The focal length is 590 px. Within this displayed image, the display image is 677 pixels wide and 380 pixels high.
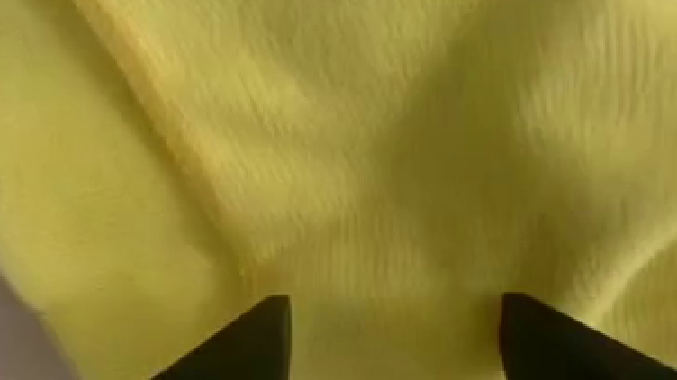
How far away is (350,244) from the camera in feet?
0.412

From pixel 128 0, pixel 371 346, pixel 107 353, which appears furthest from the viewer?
pixel 107 353

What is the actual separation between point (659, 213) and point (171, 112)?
0.098 meters

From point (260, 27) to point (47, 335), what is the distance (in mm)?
101

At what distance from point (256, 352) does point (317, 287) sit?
5.0cm

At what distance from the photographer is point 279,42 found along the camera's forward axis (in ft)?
0.368

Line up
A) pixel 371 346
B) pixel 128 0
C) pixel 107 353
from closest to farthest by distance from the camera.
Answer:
pixel 128 0
pixel 371 346
pixel 107 353

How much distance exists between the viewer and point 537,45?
0.107m

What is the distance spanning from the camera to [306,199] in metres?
0.123

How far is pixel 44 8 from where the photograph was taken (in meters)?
0.112

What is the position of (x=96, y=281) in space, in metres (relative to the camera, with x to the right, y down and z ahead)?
(-0.059, 0.022, 0.142)

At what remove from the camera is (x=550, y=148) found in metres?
0.110

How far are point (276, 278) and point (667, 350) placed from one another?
0.096 meters

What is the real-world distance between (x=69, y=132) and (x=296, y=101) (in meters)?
0.049

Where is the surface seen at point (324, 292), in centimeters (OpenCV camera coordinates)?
(-0.3, 2.3, 12.9)

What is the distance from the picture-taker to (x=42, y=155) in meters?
0.125

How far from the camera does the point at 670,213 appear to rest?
0.114 m

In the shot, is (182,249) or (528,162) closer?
(528,162)

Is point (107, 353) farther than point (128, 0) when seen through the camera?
Yes

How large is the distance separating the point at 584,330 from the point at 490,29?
57 mm

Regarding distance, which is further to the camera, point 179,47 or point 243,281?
point 243,281

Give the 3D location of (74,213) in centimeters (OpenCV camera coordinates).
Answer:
(-5.9, 0.5, 13.2)

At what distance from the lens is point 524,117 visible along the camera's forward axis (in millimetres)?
109
